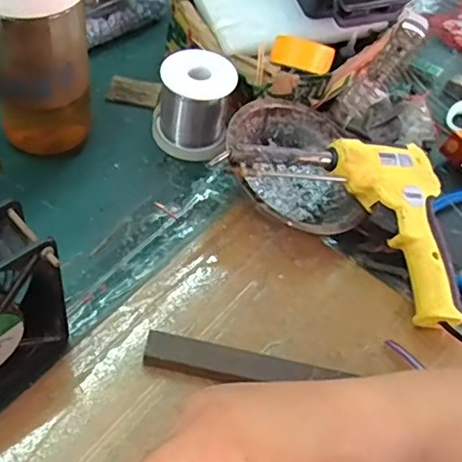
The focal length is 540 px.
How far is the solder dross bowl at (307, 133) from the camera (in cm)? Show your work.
Endpoints: (226, 136), (354, 136)
Actual span ≈ 10.6 cm
Apparent span = 354 − 226 = 128 px
Depth = focal length × actual span / apparent span = 540 × 10.6 / 128 = 44.7 cm
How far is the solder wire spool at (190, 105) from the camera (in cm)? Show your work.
Endpoints: (196, 48), (196, 161)
Actual span ≈ 10.4 cm
Apparent span = 161 − 48 = 113 px
Depth = focal length × actual span / apparent span = 540 × 10.4 / 113 = 49.7 cm
